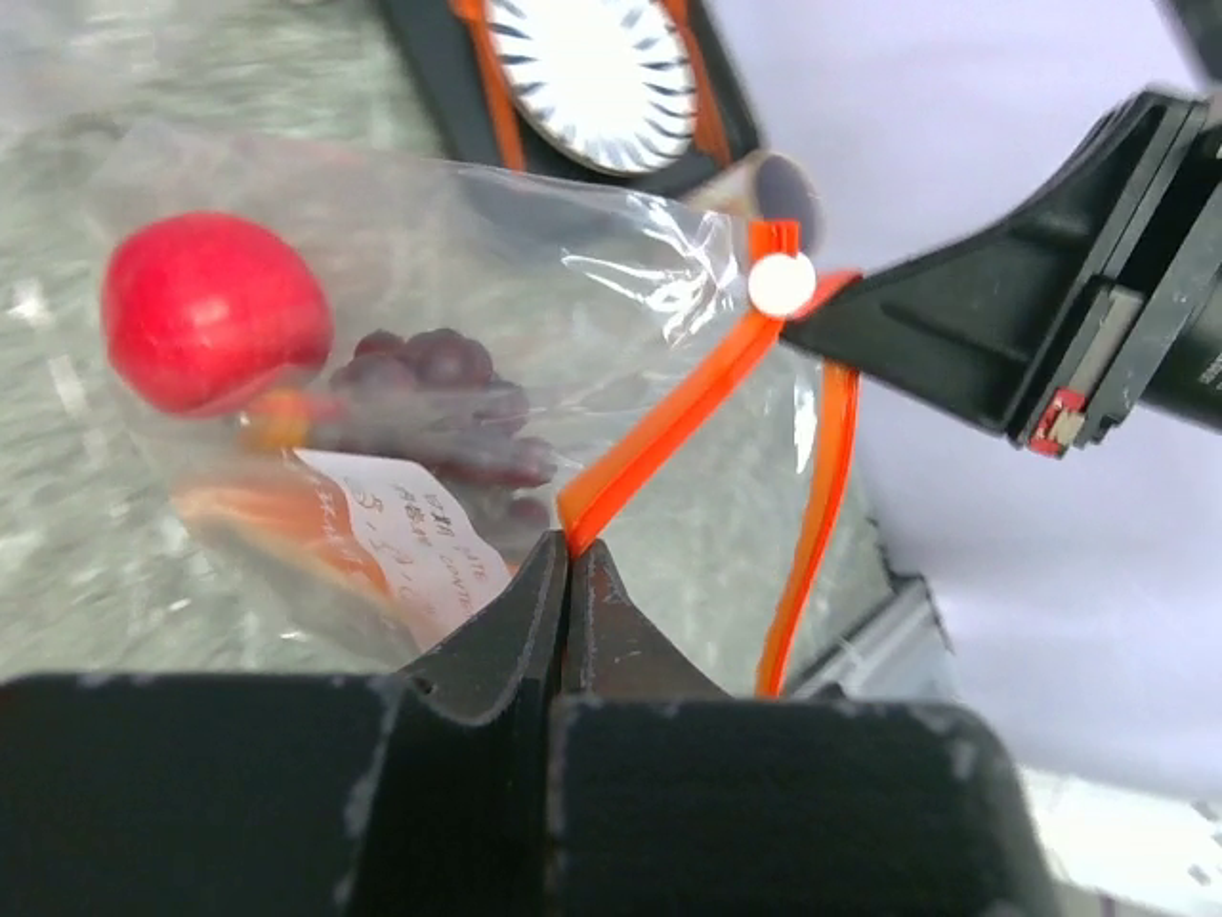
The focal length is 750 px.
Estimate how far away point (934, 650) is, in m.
0.791
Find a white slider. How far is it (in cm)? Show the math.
Pixel: (779, 281)
Edges: (749, 286), (816, 286)
Size in the image = 816 - 749 = 67 px
Physical size ≈ 2.4 cm
Depth = focal length × physical size / size in the image = 750 × 2.4 / 67 = 26.9 cm
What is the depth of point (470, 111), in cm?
53.0
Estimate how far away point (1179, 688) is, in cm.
65.6
